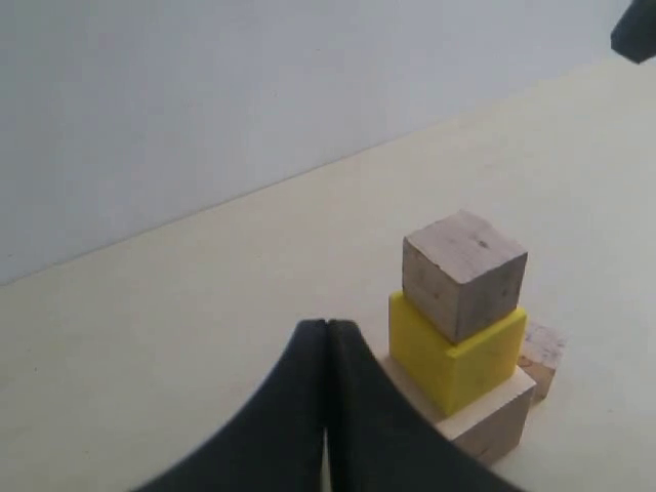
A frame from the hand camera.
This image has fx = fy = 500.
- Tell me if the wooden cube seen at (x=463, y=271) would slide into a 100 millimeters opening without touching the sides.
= yep
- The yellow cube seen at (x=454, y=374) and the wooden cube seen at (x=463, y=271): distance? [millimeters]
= 70
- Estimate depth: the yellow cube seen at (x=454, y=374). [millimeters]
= 302
